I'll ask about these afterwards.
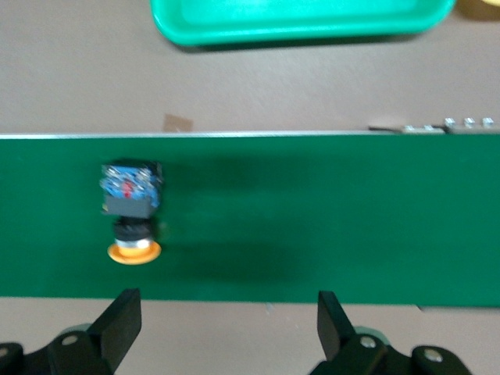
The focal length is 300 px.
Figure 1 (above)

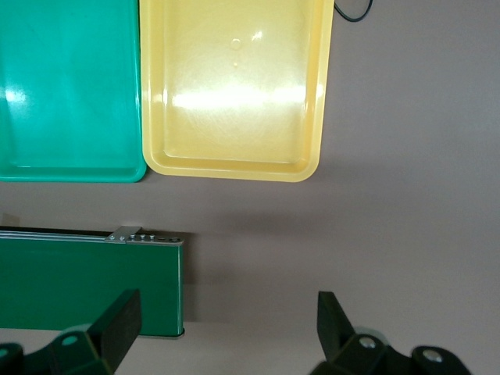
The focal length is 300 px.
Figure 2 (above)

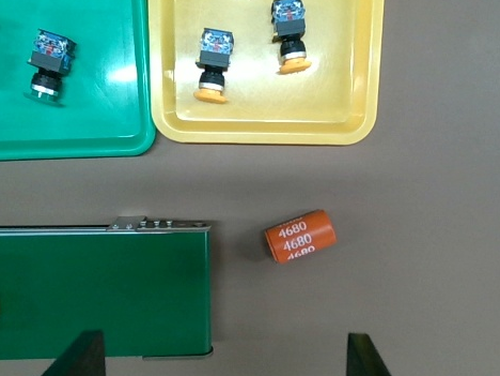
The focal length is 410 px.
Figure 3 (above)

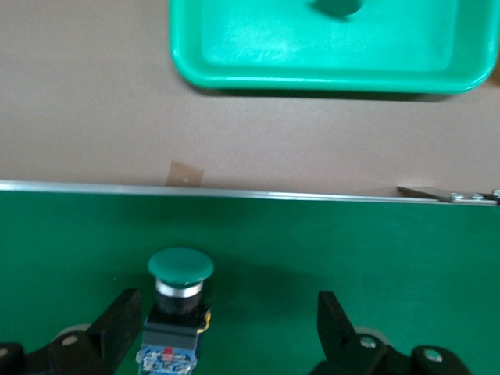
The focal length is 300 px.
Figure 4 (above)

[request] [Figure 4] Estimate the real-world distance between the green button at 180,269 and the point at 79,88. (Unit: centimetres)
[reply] Approximately 17.7 centimetres.
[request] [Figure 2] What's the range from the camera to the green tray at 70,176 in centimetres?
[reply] Roughly 46.6 centimetres from the viewpoint.
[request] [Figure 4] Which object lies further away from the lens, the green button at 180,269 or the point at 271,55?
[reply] The farther one is the point at 271,55.
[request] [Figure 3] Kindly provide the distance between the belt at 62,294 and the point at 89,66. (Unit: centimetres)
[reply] That's roughly 26.6 centimetres.
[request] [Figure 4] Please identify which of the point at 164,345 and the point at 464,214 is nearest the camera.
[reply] The point at 164,345 is closer to the camera.
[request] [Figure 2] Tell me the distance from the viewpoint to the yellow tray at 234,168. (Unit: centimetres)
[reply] Somewhere near 46.4 centimetres.
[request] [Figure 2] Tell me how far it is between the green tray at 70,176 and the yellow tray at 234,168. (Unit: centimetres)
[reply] 25.6 centimetres or so.
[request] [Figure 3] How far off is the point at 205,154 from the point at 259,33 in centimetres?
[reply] Roughly 15.8 centimetres.
